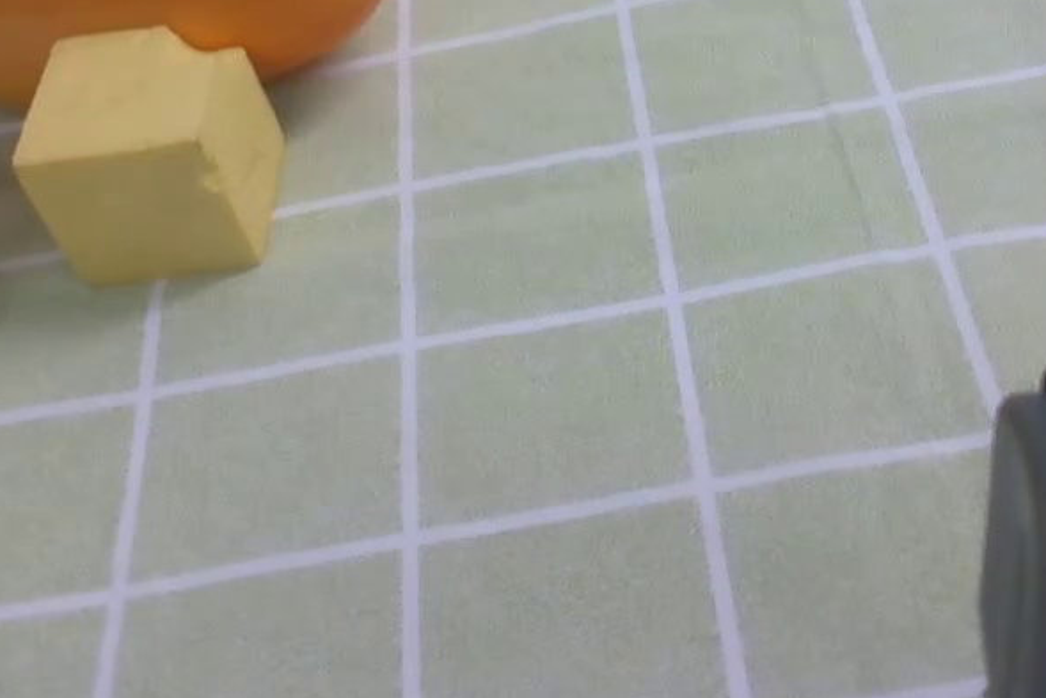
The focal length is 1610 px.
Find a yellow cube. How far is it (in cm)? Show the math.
Location: (153, 135)
Edges: (15, 170), (282, 138)
Span in the image = √((282 - 15)² + (170 - 138)²) = 269 px
Physical span ≈ 5.3 cm
Distance = focal length × physical span / span in the image = 1610 × 5.3 / 269 = 31.7 cm
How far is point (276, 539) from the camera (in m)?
0.27
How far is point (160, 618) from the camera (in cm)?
26.6
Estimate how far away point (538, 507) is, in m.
0.27
